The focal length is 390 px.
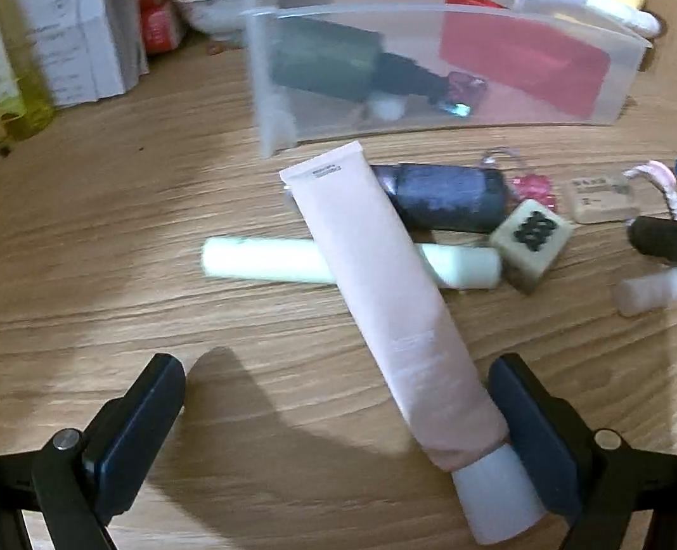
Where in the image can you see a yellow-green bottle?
(4,30)

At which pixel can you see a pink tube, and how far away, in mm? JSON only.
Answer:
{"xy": [388, 309], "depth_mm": 114}

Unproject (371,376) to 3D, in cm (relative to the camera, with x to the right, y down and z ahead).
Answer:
(1.1, 3.3, 12.3)

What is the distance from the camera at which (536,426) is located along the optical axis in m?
0.079

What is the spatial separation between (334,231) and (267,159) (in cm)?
8.5

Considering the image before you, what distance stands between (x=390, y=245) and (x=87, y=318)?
0.404 feet

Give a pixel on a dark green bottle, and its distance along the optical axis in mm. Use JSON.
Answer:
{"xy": [330, 59], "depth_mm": 158}

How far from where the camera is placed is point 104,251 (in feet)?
0.512

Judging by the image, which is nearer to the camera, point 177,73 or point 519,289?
point 519,289

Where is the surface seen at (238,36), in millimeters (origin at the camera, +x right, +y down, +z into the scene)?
(-89, -209, 289)

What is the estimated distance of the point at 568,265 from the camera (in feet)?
0.484

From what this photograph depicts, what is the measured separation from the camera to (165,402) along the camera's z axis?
95 millimetres

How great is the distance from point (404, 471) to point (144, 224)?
0.150 metres

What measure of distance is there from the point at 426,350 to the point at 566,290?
0.252 ft

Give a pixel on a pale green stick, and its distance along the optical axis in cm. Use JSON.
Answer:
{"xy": [267, 261], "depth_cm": 13.6}

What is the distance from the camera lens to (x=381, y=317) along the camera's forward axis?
0.113m

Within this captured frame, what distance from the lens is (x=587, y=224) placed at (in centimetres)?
16.2

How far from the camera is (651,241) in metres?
0.139

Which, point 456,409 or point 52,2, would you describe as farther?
point 52,2

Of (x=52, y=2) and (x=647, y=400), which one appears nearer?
(x=647, y=400)

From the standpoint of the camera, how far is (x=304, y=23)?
5.46 inches

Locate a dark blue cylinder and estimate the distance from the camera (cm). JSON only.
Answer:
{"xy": [448, 198], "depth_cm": 14.0}
